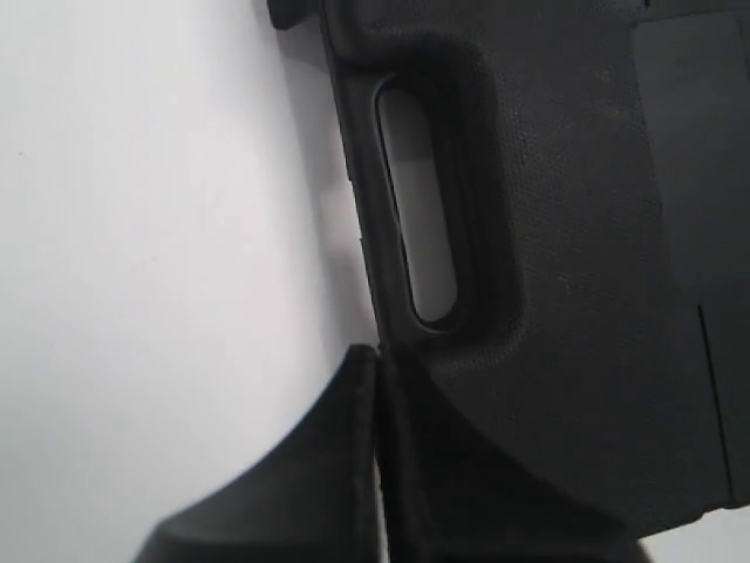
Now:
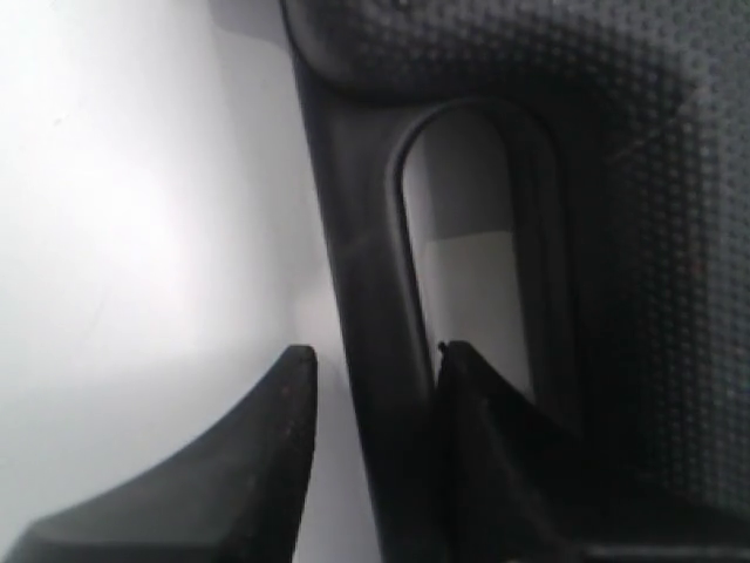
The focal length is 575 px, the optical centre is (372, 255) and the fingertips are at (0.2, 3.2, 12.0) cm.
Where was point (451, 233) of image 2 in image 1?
[404, 158]
